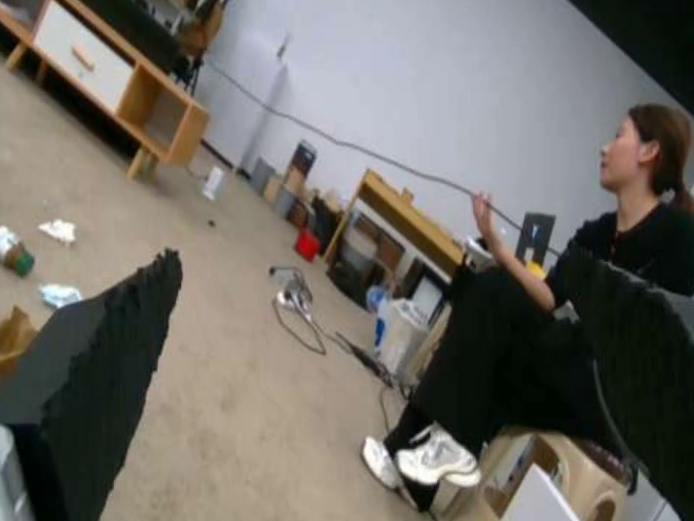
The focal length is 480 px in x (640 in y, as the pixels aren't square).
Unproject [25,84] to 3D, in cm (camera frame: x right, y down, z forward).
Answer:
(-151.4, -62.3, 220.1)

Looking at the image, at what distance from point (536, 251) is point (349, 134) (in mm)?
3193

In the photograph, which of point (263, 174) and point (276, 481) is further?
point (263, 174)

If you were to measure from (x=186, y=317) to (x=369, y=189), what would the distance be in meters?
2.782

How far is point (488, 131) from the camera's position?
5.176 meters

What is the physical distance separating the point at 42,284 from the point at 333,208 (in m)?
3.415

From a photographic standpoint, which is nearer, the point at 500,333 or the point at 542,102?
the point at 500,333

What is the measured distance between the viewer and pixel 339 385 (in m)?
1.939

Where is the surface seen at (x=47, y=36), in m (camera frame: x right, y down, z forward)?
(-1.382, -0.774, 2.157)

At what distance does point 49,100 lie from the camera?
226.7 centimetres

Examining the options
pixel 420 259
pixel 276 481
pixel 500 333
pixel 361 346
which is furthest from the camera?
pixel 420 259

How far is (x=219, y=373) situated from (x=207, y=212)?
1558mm

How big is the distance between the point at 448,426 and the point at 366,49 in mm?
4198

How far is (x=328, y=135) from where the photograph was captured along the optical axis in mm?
5135

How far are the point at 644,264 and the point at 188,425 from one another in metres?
1.238

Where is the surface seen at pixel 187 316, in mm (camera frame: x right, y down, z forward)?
(-492, 132, 1452)

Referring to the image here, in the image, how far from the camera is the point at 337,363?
2.140 m

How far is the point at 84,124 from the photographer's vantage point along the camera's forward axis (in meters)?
2.385

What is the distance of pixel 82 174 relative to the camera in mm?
1793

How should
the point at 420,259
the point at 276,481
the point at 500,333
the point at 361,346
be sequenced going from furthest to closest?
the point at 420,259 > the point at 361,346 > the point at 500,333 > the point at 276,481

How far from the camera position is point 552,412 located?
4.591 feet

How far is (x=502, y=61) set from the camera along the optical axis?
5124 millimetres

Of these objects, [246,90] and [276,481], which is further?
[246,90]
